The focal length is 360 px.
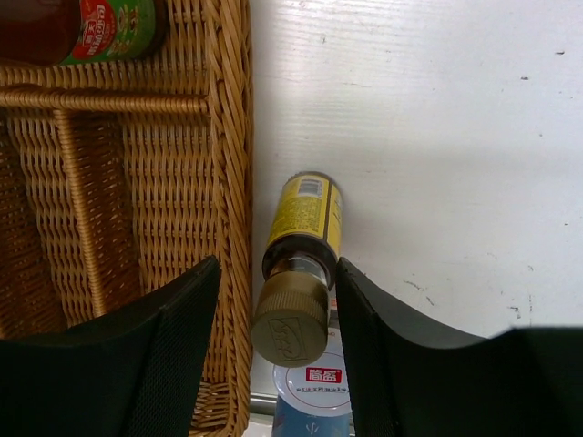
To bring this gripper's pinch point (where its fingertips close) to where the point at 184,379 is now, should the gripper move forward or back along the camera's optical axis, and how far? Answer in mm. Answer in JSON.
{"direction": "back", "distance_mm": 47}

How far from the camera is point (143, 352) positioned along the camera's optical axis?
0.074 m

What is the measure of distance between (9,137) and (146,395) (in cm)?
27.4

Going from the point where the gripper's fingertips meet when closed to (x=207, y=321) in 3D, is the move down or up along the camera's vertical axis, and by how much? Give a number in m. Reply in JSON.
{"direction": "down", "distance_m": 0.019}

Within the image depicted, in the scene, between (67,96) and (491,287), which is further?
(491,287)

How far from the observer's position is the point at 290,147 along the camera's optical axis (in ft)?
0.817

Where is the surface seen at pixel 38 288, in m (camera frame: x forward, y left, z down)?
(0.296, 0.212, 0.054)

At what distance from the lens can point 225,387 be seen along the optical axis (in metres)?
0.323

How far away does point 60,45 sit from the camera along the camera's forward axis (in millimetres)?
144

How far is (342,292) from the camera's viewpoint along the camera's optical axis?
0.409 feet

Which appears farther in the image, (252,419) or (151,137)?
(252,419)

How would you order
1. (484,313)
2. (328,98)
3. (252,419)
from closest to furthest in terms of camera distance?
1. (328,98)
2. (484,313)
3. (252,419)

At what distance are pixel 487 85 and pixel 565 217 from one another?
0.365ft

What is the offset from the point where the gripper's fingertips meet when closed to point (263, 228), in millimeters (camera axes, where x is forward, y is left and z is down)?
(125, 15, -13)

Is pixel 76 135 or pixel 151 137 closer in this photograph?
pixel 76 135

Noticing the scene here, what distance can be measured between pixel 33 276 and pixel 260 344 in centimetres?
25.5

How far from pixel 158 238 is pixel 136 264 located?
1.20 inches

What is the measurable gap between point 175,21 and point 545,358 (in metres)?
0.253

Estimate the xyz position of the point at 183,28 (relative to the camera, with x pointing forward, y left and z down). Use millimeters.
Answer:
(221, 68, -122)

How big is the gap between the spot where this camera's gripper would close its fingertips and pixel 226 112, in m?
0.086

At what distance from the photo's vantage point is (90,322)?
0.266 ft

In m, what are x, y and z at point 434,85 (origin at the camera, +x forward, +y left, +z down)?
(0.224, -0.090, -0.088)

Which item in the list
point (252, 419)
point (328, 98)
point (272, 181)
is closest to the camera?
point (328, 98)

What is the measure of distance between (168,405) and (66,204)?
248mm

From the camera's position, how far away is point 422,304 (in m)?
0.288

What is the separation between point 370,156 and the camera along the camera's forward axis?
0.806 ft

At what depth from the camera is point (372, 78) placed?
0.743 feet
